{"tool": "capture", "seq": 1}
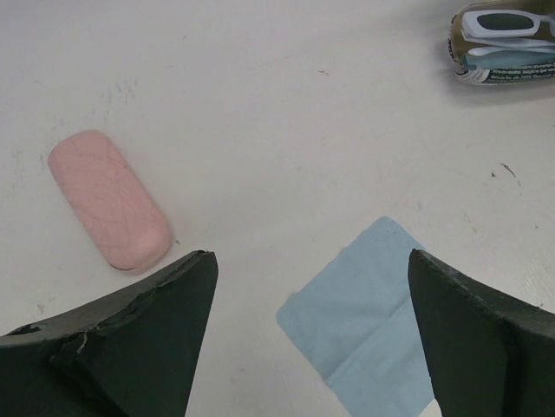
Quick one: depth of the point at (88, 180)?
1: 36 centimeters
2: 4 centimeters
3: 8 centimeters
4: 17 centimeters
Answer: 1: 36 centimeters
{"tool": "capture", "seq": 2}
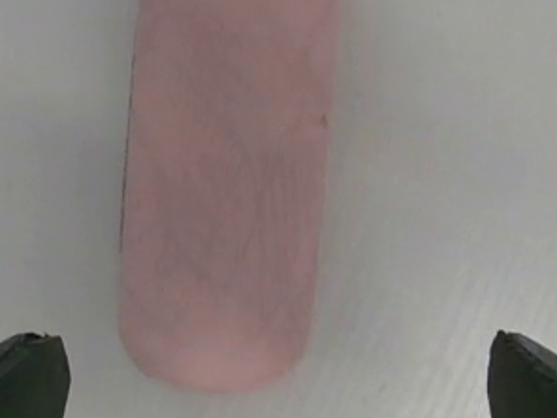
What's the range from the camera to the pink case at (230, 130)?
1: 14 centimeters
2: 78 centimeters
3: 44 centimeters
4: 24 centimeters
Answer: 4: 24 centimeters
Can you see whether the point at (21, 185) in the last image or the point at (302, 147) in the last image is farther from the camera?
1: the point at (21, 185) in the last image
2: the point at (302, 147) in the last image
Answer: 1: the point at (21, 185) in the last image
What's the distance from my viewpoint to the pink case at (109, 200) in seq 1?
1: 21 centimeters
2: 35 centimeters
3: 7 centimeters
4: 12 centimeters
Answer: 2: 35 centimeters
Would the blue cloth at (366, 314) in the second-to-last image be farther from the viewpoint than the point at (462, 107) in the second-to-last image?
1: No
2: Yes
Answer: 1: No
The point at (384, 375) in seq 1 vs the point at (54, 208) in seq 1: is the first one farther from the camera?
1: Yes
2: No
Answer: 2: No
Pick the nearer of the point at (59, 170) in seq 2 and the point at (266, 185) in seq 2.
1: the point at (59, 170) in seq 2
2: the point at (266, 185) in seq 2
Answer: 2: the point at (266, 185) in seq 2
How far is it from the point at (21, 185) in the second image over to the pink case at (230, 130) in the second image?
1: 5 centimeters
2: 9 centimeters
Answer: 2: 9 centimeters
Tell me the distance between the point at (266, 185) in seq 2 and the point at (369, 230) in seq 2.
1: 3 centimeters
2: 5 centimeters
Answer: 2: 5 centimeters
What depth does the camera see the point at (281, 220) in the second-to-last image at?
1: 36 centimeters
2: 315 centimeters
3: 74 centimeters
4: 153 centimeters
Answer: 1: 36 centimeters
